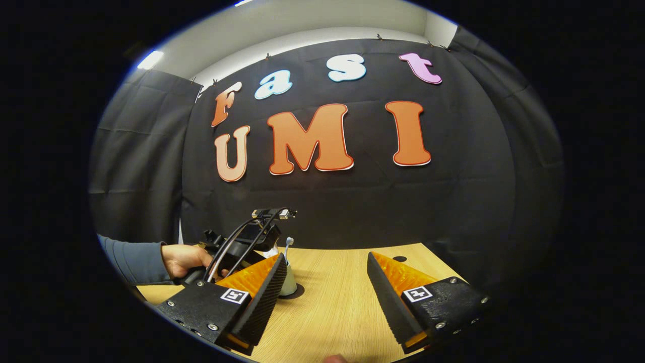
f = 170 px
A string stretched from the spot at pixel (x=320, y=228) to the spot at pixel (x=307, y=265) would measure 8 in.
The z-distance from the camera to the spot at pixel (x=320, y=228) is 25 in.
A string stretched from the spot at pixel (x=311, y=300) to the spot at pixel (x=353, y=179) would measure 18 in.
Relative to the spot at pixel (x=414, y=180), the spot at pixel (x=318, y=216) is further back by 4 in.
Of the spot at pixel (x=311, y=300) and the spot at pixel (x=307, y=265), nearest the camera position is the spot at pixel (x=311, y=300).
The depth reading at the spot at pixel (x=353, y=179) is 23 in.
